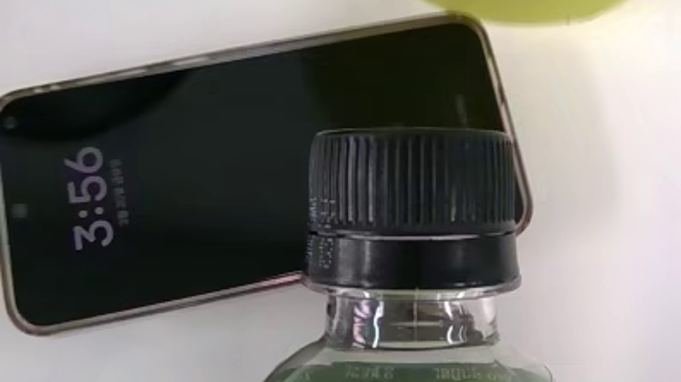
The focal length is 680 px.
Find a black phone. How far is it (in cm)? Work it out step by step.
Location: (192, 180)
Edges: (228, 52), (272, 285)
Size in pixels = √((272 − 228)² + (285 − 52)²) = 237 px
Real size ≈ 7.8 cm
Depth = focal length × real size / size in pixels = 680 × 7.8 / 237 = 22.4 cm
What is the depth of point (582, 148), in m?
0.258
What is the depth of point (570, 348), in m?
0.241
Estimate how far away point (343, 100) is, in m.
0.216
